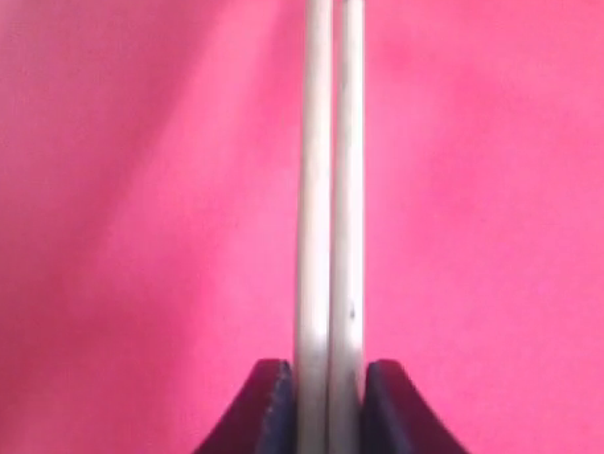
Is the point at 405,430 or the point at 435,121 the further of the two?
the point at 435,121

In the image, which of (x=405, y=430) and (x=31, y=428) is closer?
(x=405, y=430)

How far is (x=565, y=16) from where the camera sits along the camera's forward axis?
0.607 feet

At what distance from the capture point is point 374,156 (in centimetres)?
17.9

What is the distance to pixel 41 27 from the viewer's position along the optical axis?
0.187m

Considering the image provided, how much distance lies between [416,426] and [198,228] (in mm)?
106

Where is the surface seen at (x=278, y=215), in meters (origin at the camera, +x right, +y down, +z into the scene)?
(-0.007, -0.003, 0.179)

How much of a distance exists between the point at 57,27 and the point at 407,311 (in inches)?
4.95

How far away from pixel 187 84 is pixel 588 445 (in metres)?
0.144

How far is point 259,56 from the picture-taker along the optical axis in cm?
18.6

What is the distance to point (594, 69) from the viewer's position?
18.3cm

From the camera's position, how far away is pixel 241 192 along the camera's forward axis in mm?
179

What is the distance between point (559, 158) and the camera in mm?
179

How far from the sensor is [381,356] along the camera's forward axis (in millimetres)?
168

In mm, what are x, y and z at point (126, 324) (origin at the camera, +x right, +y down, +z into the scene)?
(-46, 26, 173)

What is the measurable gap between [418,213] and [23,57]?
0.118 m

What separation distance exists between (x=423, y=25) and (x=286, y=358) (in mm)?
100

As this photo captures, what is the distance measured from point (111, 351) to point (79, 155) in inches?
2.12

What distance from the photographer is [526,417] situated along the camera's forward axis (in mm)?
167

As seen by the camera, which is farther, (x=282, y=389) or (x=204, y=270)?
(x=204, y=270)

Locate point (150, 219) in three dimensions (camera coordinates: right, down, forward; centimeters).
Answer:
(-4.1, -0.2, 17.8)
